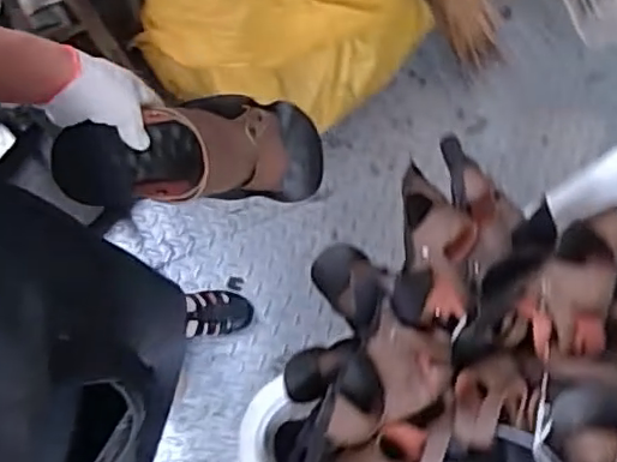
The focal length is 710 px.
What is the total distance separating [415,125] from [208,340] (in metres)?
0.636

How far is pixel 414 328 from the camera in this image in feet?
2.959

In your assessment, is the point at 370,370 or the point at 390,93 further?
the point at 390,93

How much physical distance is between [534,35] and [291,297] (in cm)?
81.4

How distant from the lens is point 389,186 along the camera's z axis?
1419 mm

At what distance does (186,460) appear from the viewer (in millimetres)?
1277

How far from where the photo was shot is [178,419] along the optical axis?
1.305m

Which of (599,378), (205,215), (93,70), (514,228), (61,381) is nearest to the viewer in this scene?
(61,381)

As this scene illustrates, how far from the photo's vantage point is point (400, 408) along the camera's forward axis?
0.875 m

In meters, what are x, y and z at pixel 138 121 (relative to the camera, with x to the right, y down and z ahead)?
(-0.155, -0.100, 0.637)

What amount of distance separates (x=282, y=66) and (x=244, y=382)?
584 millimetres

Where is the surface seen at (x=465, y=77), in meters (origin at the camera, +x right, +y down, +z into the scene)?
(0.341, -0.335, 1.529)

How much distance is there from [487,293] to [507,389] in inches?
4.61

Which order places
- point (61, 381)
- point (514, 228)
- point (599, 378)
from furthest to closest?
point (514, 228) > point (599, 378) > point (61, 381)

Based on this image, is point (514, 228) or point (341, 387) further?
point (514, 228)

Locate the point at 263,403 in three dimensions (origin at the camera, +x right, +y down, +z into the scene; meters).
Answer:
(-0.059, 0.225, 0.936)

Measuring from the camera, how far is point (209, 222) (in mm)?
1420

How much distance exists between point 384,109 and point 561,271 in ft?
2.473

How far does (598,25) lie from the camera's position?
1.542 meters

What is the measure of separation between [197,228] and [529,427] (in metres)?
0.769

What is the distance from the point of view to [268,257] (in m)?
1.407

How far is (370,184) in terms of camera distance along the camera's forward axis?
1425 millimetres
